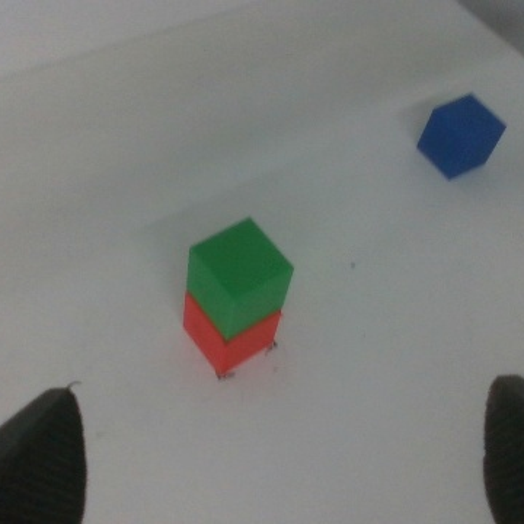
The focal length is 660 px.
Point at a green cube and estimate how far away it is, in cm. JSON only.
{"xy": [240, 270], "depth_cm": 42.1}
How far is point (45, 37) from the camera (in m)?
0.660
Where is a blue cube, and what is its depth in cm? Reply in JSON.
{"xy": [463, 130], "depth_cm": 60.6}
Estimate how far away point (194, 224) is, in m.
0.582
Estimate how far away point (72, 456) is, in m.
0.112
